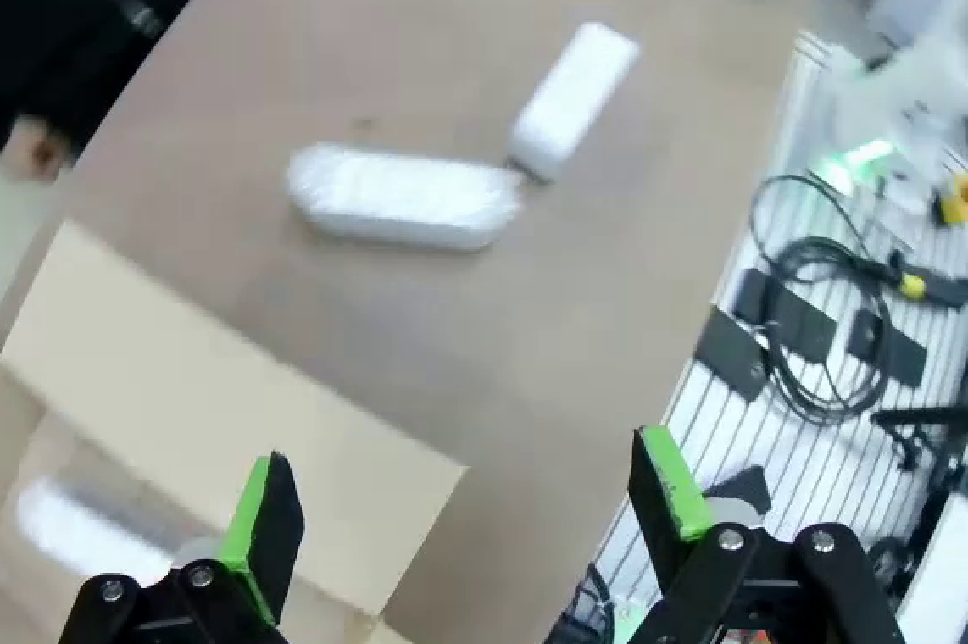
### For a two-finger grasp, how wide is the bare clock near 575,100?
Approx. 5.1cm.

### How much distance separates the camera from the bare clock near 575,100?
Approx. 47.2cm.

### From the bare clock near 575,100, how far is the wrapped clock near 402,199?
Approx. 16.4cm.

